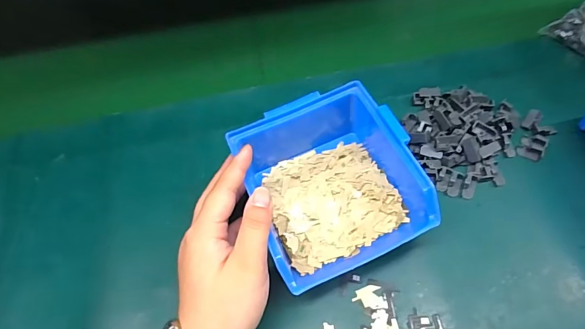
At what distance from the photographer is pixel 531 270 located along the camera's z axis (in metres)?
0.28

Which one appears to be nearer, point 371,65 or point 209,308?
point 209,308

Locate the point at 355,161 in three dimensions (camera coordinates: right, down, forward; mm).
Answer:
(58, -3, 337)

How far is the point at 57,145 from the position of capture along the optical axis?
400mm

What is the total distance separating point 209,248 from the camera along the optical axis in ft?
0.80

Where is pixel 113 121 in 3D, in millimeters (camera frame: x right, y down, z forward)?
(-181, -43, 405)

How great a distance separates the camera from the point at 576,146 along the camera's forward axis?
1.087 feet

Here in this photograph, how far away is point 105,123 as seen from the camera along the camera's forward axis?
40.4 centimetres

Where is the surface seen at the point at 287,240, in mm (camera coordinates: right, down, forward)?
(-3, 62, 305)

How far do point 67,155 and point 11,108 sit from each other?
83 mm

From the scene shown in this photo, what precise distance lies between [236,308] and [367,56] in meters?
0.32

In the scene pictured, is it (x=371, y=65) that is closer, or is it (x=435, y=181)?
(x=435, y=181)

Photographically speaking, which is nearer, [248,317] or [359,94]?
[248,317]

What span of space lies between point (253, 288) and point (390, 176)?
15.3 centimetres

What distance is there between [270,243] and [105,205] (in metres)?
0.20

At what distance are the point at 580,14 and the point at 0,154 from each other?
2.033 ft

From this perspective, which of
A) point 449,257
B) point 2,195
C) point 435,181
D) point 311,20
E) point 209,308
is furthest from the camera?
point 311,20

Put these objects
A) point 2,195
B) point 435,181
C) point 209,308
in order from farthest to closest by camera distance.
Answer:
point 2,195 → point 435,181 → point 209,308

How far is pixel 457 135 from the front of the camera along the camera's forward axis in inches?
13.29

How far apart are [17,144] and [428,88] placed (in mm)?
417

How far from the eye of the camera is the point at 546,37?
406mm

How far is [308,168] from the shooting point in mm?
343

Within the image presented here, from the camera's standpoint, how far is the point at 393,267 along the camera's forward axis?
11.67 inches
